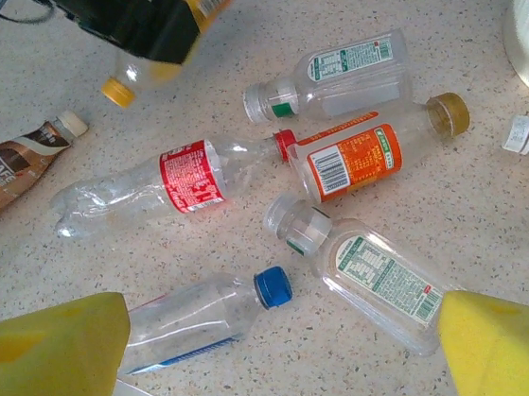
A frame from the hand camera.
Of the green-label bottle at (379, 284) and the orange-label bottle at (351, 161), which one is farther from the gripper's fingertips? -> The orange-label bottle.
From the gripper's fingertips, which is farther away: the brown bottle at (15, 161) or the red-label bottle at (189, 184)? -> The brown bottle.
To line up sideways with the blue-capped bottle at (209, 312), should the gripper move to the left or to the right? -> Left.
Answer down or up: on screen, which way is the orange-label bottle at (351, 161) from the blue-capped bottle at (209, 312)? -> Up.
